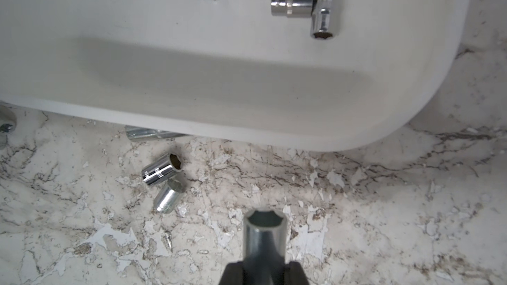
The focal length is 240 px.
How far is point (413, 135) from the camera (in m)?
0.153
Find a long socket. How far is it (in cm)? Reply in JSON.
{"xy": [266, 225], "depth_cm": 7.5}
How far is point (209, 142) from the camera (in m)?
0.175
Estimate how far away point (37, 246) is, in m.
0.207
